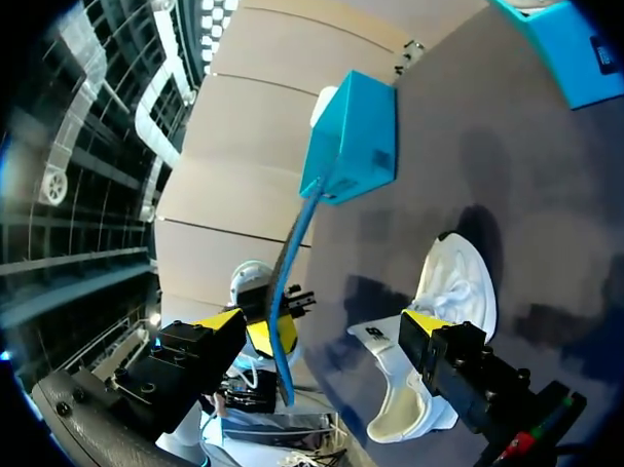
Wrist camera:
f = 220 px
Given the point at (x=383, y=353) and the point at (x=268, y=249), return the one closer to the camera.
the point at (x=383, y=353)
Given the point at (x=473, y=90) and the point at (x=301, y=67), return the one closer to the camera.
the point at (x=473, y=90)
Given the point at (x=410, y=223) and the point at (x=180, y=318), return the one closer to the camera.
the point at (x=410, y=223)
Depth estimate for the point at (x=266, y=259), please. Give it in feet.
around 5.7 ft
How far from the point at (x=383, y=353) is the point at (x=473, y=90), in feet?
around 1.4 ft
